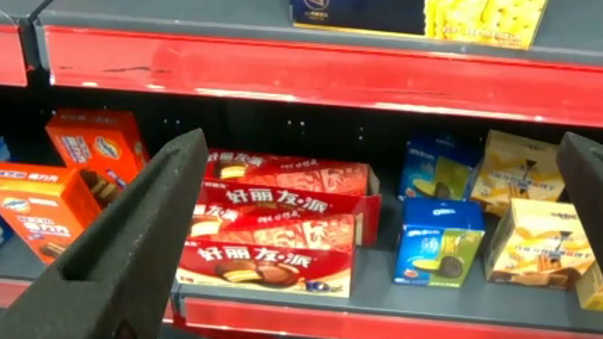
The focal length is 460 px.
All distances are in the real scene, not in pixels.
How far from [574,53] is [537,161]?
0.977 feet

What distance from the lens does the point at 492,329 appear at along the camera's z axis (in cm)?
57.1

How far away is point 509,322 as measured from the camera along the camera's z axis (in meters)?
0.56

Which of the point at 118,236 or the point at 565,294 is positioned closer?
the point at 118,236

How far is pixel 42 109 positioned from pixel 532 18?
29.94 inches

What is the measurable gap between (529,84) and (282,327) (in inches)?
18.20

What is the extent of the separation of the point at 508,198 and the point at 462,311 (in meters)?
0.16

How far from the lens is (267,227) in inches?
21.19

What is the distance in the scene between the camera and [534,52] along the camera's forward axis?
267mm

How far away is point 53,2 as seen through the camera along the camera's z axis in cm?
33.1

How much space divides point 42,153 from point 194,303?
0.36 metres

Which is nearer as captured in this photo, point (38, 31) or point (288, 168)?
point (38, 31)

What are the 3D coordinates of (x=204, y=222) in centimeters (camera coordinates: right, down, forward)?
(-11.0, 6.0, 55.1)

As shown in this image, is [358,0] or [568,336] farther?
[568,336]

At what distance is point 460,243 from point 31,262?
0.57m

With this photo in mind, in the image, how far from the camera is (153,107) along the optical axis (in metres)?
0.75

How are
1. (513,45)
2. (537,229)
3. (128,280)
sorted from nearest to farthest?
(128,280)
(513,45)
(537,229)

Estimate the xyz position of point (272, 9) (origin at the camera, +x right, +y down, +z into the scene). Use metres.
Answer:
(-0.019, -0.106, 0.309)

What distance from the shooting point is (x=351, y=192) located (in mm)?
569

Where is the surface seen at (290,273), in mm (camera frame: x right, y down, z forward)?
(-11, 125, 563)

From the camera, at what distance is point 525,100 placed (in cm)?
27.4

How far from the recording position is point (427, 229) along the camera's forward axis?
1.651 feet

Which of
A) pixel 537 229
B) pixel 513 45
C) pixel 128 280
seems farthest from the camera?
pixel 537 229
